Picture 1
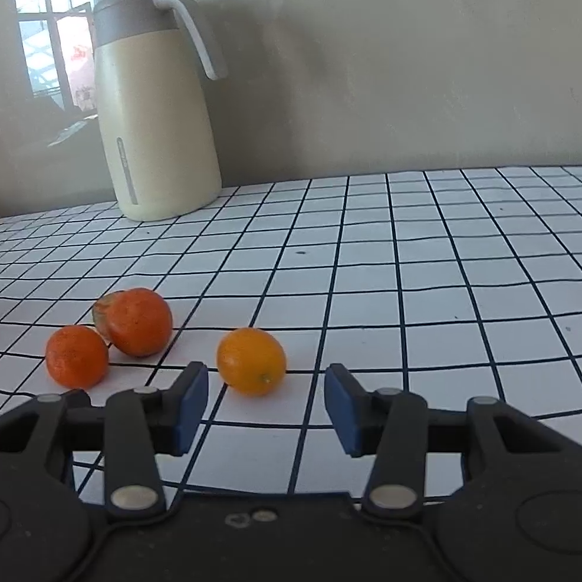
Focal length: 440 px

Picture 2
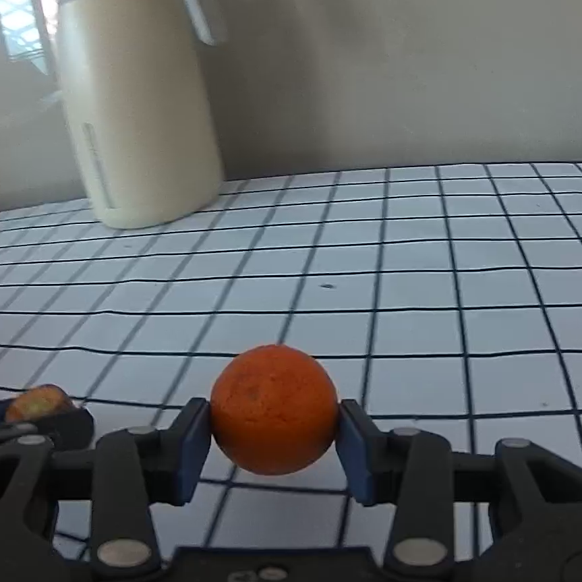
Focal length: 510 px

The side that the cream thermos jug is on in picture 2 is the left.
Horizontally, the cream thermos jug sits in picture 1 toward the left.
